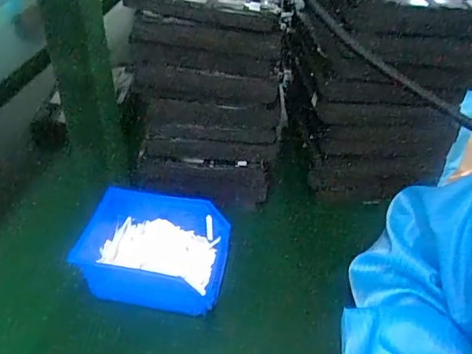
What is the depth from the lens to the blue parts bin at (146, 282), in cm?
49.3
